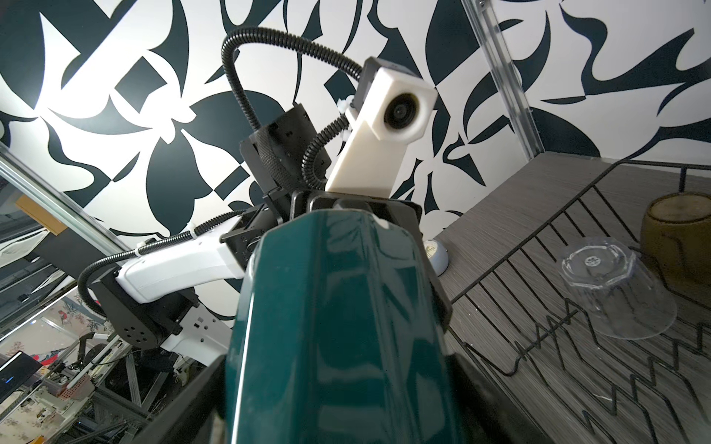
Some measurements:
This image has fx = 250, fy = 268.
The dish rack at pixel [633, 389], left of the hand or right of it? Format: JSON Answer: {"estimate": "right"}
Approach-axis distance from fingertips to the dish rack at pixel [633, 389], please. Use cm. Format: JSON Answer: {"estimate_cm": 10.2}
